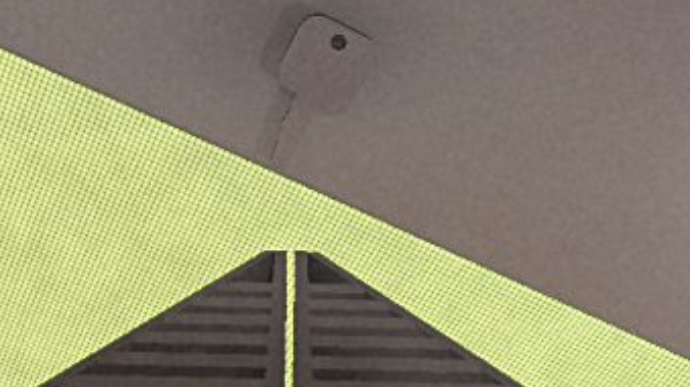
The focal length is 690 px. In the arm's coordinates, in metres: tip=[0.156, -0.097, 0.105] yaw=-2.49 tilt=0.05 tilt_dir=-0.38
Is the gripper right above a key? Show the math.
Key: at (320, 76)
Going straight down, the gripper lands at: (299, 135)
Error right in the picture ≈ 0.005 m
Error up in the picture ≈ 0.016 m
Picture right, in the arm's axes = (cos(yaw), sin(yaw)) = (cos(-2.49), sin(-2.49)) = (-0.795, -0.606)
Picture up, in the arm's axes = (-sin(yaw), cos(yaw)) = (0.606, -0.795)
Move = error right * picture right + error up * picture up = 0.005 * (-0.795, -0.606) + 0.016 * (0.606, -0.795) = (0.006, -0.016) m
New position = tip + move = (0.156, -0.097) + (0.006, -0.016) = (0.162, -0.113) m
Distance to move = sqrt(0.006^2 + (-0.016)^2) = 0.017 m
Lined up (within 0.02 m)? 0.017 < 0.02, so yes
